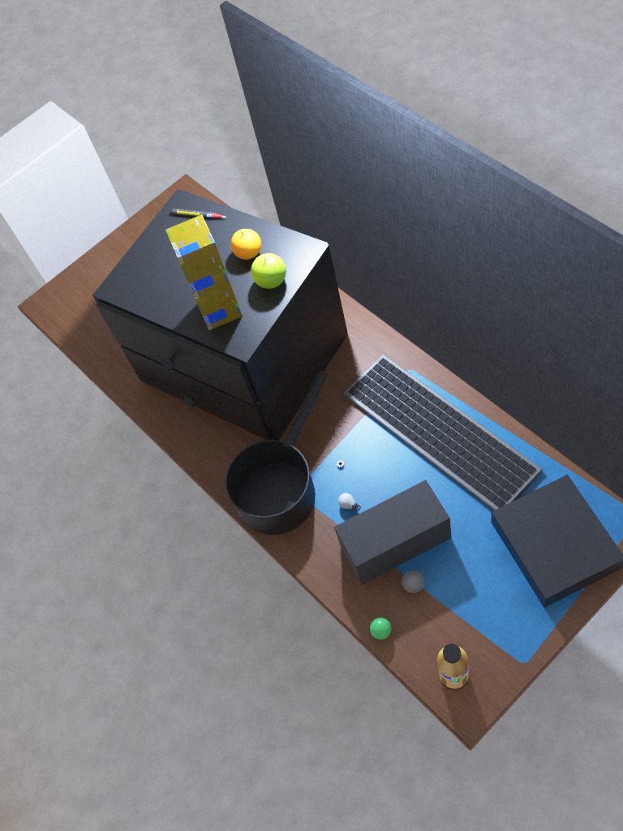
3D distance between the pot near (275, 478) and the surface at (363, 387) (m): 0.28
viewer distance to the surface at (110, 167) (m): 3.83
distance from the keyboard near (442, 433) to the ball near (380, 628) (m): 0.43
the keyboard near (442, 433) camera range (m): 1.94
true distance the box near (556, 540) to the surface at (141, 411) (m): 0.94
